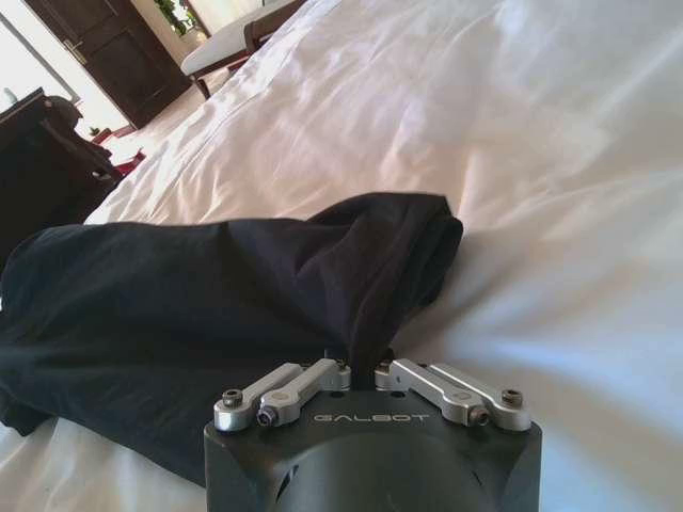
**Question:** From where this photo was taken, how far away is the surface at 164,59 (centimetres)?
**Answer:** About 471 cm from the camera.

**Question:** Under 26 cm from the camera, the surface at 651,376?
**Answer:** Yes.

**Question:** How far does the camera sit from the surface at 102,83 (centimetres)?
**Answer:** It's roughly 425 cm from the lens.

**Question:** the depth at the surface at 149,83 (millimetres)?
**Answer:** 4604 mm.

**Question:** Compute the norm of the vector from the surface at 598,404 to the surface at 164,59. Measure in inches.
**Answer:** It's about 217 in.

